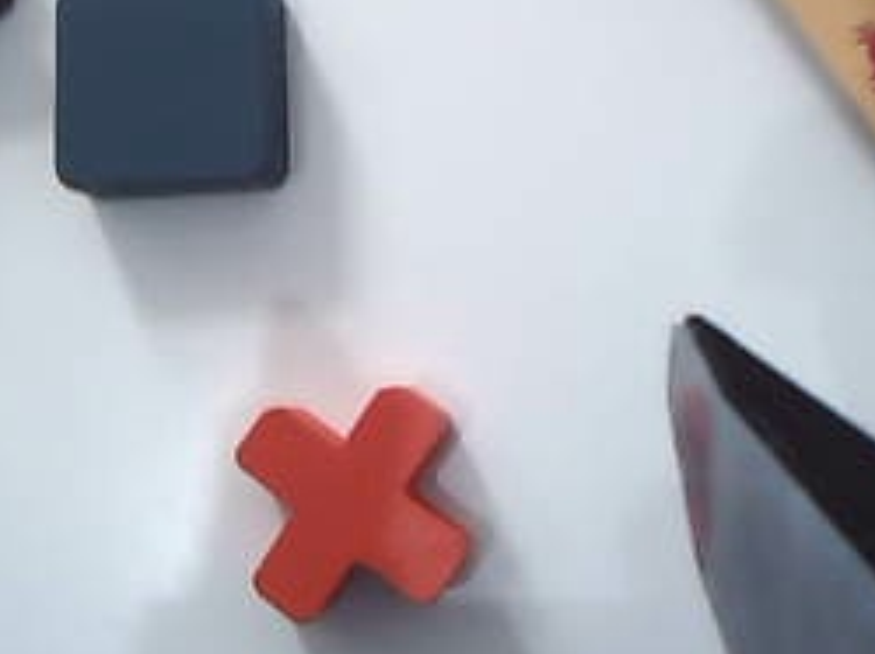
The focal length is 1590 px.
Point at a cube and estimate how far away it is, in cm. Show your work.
Pixel: (169, 61)
Opposite edges: (57, 83), (285, 83)
Size in the image = 285 - 57 = 228 px
Actual size ~ 3.4 cm
Distance = focal length * actual size / size in the image = 1590 * 3.4 / 228 = 23.7 cm
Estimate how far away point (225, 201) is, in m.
0.24
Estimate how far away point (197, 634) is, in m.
0.23
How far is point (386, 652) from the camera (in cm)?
22.3
